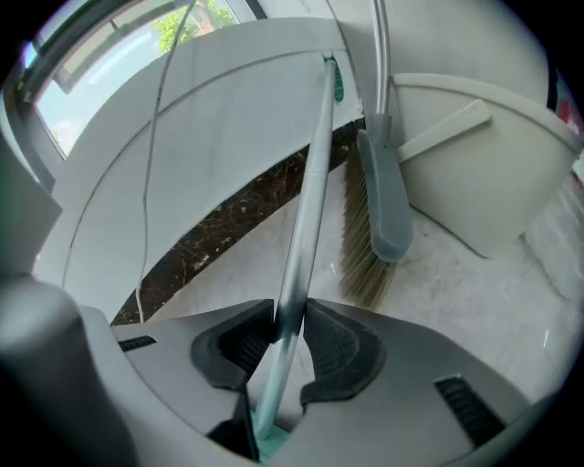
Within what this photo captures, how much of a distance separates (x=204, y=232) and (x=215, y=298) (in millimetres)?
135

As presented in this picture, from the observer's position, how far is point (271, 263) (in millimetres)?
241

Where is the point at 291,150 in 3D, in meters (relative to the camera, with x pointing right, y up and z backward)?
(-0.001, 0.162, -0.262)

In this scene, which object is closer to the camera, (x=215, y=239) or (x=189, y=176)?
(x=189, y=176)

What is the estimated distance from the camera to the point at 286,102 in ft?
0.673

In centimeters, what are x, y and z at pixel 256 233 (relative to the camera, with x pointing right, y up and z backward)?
(-7.6, -0.8, -29.4)

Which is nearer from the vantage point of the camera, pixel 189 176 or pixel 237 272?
pixel 189 176

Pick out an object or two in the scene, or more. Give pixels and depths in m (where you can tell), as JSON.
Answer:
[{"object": "broom", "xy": [380, 200]}, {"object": "curved white wall", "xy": [228, 119], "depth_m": 0.180}, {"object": "handle", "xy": [308, 200], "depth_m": 0.104}]

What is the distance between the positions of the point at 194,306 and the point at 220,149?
31.4cm

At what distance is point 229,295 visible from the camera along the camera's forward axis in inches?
9.02

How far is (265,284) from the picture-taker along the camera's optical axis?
0.728 feet

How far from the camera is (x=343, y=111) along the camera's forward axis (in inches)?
10.43

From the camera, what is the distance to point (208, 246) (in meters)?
0.271

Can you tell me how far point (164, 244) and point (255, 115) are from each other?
300 mm

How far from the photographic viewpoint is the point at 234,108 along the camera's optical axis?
17.3 cm

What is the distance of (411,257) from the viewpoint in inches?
6.51

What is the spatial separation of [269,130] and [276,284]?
0.272m

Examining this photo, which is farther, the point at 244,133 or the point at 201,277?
the point at 201,277
